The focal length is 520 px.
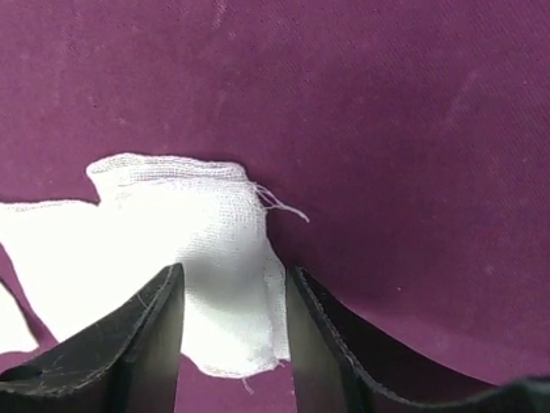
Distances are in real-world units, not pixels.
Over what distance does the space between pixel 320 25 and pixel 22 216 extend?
4.47 inches

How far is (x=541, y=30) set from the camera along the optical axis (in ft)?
0.328

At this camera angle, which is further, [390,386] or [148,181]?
[148,181]

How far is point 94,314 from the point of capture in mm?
180

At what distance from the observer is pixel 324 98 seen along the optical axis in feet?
0.386

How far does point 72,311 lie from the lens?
0.182 meters

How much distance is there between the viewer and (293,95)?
119 millimetres

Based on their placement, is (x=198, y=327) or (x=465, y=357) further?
(x=198, y=327)

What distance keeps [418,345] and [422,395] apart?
0.378 ft

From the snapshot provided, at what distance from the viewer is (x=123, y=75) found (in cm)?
12.7

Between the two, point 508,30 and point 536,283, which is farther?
point 536,283

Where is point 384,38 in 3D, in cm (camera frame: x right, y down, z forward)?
(2.2, -3.4, 10.8)

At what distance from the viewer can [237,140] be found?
5.07 inches

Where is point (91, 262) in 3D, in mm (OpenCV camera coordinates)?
(-61, 19, 166)

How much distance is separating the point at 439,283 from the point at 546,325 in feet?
0.092

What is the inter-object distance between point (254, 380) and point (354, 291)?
5.6 cm

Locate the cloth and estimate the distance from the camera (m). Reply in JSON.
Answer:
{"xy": [398, 50], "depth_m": 0.108}

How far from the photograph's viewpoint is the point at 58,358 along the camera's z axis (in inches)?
3.11
